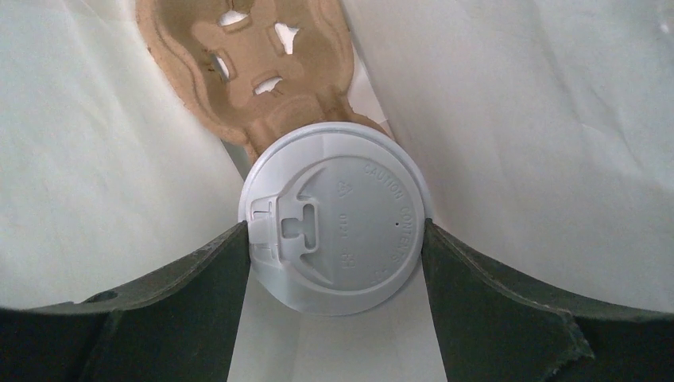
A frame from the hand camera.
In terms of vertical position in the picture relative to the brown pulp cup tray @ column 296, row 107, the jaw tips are further down.
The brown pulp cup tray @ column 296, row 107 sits 7 cm from the gripper's fingertips.
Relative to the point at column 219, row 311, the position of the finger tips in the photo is higher.
